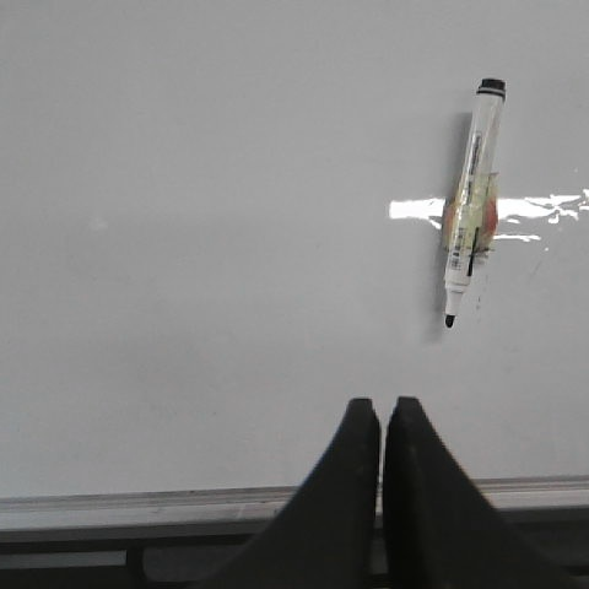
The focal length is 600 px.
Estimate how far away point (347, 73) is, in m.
0.34
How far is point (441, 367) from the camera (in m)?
0.35
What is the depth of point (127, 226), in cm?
34.0
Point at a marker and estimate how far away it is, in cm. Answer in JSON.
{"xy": [479, 153], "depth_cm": 33.2}
